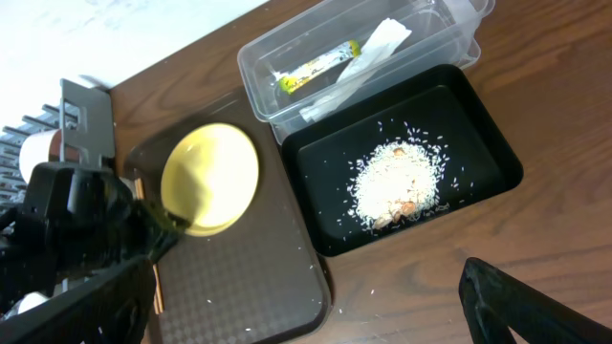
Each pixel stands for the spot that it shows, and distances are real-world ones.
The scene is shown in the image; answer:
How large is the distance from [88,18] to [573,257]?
782mm

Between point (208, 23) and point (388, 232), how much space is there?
511 millimetres

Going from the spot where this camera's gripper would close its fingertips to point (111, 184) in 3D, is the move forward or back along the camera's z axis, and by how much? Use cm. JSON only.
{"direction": "forward", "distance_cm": 25.4}

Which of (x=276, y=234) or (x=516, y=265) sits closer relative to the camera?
(x=516, y=265)

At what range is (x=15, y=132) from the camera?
24.73 inches

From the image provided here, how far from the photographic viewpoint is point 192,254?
50.6 cm

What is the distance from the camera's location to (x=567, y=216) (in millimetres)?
363

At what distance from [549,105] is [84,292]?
50.7 cm

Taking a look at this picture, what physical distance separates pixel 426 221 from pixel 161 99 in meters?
0.536

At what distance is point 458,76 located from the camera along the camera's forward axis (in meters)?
0.422

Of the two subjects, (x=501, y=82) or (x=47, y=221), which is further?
(x=501, y=82)

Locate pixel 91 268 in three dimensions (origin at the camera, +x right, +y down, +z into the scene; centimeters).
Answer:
(-22.8, 10.5, 33.2)

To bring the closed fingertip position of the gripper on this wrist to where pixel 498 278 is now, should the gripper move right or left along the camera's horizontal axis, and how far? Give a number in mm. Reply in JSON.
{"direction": "right", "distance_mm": 49}

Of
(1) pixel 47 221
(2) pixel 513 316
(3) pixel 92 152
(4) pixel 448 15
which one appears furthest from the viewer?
(3) pixel 92 152

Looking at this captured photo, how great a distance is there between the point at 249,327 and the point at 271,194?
196 mm

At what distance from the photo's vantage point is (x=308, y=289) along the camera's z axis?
17.06 inches

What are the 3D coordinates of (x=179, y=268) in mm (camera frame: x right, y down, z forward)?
(-203, 161, 506)

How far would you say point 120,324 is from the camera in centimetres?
8.0

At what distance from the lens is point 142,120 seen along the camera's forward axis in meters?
0.618

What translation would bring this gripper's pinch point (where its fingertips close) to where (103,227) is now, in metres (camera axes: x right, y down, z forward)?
(-0.223, 0.029, 0.249)

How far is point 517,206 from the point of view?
381mm

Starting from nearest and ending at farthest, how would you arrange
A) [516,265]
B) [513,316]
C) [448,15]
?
[513,316] < [516,265] < [448,15]

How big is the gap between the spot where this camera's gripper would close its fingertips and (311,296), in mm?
363

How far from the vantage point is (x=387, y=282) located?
1.332 ft

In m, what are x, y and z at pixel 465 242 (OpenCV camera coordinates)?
(0.205, 0.091, 0.390)

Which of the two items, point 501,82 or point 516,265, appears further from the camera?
point 501,82

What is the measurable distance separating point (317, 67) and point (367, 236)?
267 mm
